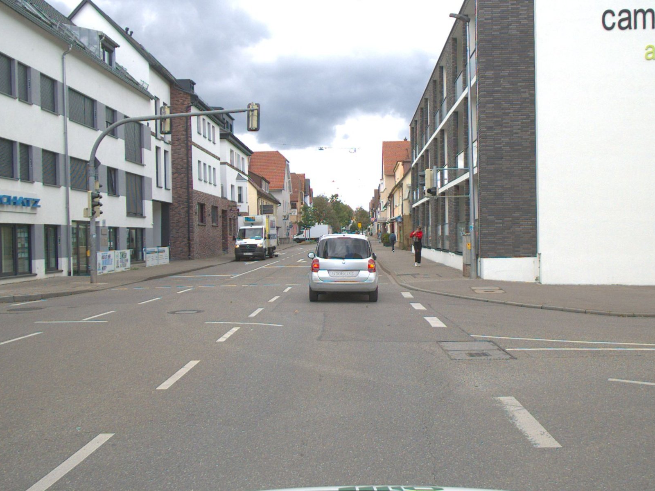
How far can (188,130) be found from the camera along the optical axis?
4300cm

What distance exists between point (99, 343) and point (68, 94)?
2085 centimetres

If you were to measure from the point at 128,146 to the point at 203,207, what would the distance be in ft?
38.9

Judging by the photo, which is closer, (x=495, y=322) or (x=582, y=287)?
(x=495, y=322)

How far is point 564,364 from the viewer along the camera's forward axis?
25.4 ft

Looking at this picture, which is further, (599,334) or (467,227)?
(467,227)

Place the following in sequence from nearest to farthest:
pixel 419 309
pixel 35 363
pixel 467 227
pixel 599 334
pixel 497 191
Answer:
pixel 35 363
pixel 599 334
pixel 419 309
pixel 497 191
pixel 467 227

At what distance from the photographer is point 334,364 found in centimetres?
790

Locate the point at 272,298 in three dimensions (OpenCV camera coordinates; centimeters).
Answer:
(-138, 126, 1675)

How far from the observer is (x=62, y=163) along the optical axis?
89.2 feet

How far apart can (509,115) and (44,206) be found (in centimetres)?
1741

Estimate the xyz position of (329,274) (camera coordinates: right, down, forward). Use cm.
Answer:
(5, 62, 1499)

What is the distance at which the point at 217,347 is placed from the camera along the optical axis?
9081 millimetres

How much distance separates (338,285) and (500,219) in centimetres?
803

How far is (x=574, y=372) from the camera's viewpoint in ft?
23.7

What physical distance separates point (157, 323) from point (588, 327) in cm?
763

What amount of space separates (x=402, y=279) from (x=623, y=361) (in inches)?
551

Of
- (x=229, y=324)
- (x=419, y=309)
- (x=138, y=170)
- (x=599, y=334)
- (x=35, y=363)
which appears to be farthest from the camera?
(x=138, y=170)

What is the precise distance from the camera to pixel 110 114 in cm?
3280

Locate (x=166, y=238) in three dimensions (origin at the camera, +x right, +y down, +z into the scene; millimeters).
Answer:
(-10334, -421, 42902)

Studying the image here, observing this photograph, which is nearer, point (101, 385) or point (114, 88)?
point (101, 385)

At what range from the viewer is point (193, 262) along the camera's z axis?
133 ft

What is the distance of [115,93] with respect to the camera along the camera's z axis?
109 feet
